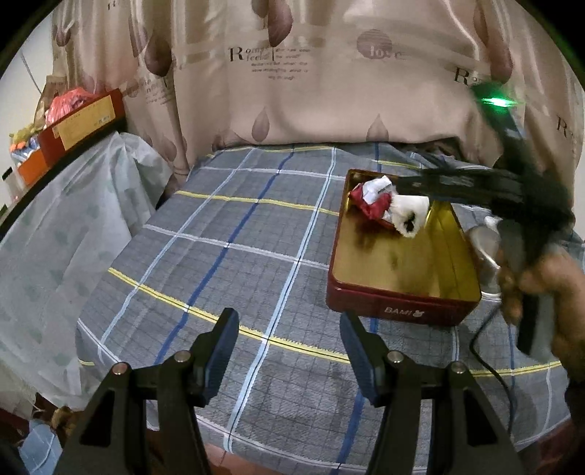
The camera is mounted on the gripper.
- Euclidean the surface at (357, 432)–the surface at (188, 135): 67.5 cm
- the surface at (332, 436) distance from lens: 14.4 cm
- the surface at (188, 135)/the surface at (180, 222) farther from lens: the surface at (188, 135)
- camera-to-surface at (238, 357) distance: 20.4 cm
